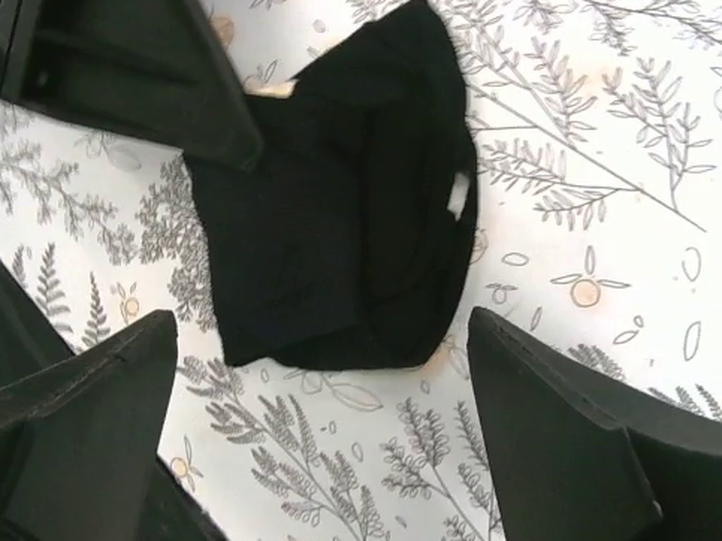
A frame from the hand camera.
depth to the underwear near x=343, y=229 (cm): 20.6
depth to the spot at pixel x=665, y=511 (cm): 6.6
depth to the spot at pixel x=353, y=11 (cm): 23.1
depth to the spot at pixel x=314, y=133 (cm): 20.2
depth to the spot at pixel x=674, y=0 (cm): 19.8
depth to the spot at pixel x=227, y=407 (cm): 24.3
